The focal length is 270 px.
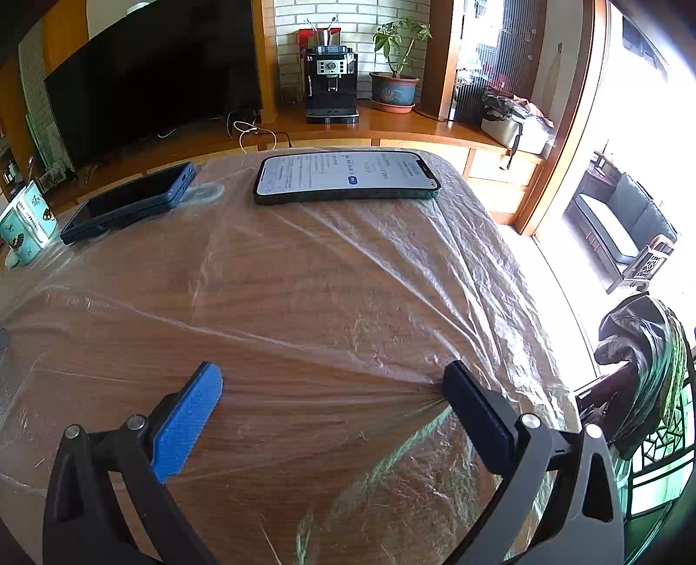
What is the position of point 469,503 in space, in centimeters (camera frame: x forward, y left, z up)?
(7.5, -5.6, -8.7)

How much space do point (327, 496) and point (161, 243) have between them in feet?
0.60

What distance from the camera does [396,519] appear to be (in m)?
0.07

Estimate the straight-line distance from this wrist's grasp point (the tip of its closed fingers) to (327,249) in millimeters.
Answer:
66

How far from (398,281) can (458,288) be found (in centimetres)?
3.4

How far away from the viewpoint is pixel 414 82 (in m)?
0.95

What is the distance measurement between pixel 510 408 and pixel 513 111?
131.7 cm

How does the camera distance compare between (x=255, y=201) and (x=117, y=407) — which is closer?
(x=117, y=407)

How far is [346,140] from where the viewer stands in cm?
95.2

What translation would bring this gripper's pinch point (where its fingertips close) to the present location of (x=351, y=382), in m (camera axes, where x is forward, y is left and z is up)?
(-0.020, -0.006, -0.001)

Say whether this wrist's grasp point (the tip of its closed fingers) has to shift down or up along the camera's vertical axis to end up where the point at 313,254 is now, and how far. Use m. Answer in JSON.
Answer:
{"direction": "up", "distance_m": 0.059}

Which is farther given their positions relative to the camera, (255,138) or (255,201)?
(255,138)

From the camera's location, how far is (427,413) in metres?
0.10

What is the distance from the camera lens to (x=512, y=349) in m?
0.12

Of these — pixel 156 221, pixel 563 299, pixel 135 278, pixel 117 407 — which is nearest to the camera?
pixel 117 407

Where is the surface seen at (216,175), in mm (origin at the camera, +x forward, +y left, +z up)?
(206, 105, 105)

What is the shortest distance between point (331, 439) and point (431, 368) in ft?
0.17

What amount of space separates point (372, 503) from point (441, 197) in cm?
19.9

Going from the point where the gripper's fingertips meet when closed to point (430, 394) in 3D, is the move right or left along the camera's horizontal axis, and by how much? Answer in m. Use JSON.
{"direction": "right", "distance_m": 0.040}

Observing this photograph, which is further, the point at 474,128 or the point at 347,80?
the point at 474,128

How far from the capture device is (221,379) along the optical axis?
105 mm

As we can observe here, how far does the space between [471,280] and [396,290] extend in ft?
0.15

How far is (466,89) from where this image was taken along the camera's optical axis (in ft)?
3.13

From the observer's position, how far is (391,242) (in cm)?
15.6

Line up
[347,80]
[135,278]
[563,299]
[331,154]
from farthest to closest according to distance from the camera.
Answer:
[563,299] > [347,80] > [331,154] > [135,278]

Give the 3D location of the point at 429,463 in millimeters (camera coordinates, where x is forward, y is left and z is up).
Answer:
(88, -38, -69)

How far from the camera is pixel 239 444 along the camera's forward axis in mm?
93
